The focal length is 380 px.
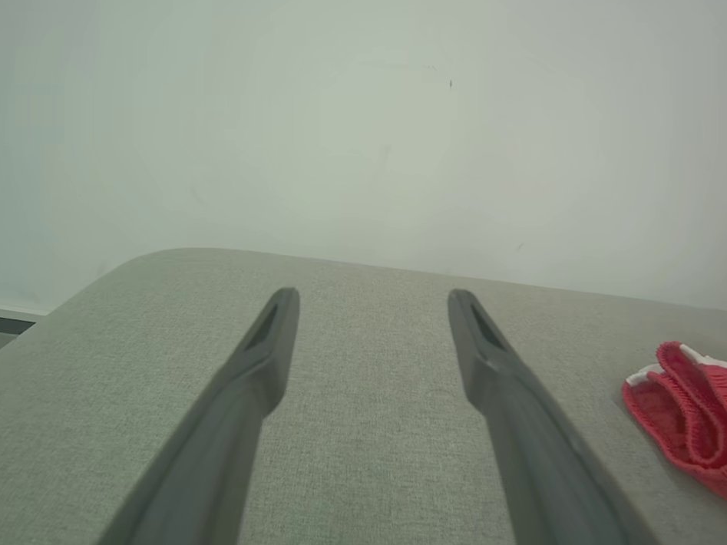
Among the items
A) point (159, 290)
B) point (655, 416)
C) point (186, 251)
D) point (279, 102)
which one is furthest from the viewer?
point (279, 102)

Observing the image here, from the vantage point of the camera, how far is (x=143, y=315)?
344 mm

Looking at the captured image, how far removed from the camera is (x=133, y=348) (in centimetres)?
30.0

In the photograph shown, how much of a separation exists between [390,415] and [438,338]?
0.356ft

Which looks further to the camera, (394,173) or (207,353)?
(394,173)

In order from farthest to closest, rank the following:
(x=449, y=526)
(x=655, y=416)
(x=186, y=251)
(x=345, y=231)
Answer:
(x=345, y=231), (x=186, y=251), (x=655, y=416), (x=449, y=526)

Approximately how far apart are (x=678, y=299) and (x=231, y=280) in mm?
822

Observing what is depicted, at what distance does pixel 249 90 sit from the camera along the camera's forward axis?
1.926ft

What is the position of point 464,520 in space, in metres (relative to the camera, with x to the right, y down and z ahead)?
(0.057, 0.142, 0.203)

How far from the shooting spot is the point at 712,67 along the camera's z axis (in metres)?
0.559

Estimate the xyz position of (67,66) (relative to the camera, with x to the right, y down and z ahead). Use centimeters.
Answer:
(-47.0, -32.9, 57.6)

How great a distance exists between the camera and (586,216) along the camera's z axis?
65.3 cm

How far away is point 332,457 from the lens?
228 millimetres

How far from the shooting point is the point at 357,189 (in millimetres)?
642

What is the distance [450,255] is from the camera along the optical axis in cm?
68.4

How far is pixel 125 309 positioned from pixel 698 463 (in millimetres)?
473

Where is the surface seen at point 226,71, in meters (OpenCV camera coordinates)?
(-0.211, -0.311, 0.577)

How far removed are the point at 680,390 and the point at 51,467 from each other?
0.406 m

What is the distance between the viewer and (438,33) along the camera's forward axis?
554 millimetres

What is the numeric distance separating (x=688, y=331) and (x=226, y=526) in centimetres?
55.5

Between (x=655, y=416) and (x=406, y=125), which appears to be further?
(x=406, y=125)

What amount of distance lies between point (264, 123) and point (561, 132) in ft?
1.567

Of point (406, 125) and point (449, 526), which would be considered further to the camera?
point (406, 125)
